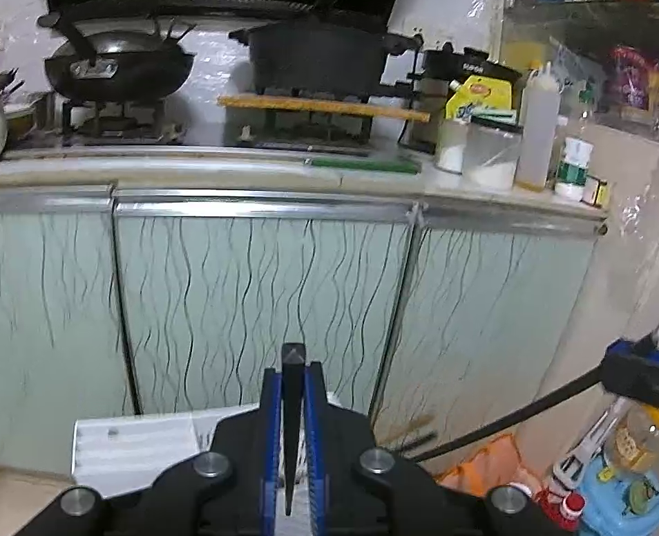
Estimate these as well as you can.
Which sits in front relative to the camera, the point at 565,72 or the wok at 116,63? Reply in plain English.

The wok at 116,63, by the look of it.

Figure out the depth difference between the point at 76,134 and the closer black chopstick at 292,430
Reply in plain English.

58.4 centimeters behind.

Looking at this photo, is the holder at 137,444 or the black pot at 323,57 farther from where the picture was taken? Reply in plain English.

The black pot is further away.

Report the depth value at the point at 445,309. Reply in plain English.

I'd say 71.0 centimeters.

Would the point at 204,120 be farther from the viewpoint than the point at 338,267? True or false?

true

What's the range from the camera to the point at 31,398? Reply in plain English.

It's 63.2 centimeters away.

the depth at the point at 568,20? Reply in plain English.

The depth is 79.1 centimeters.

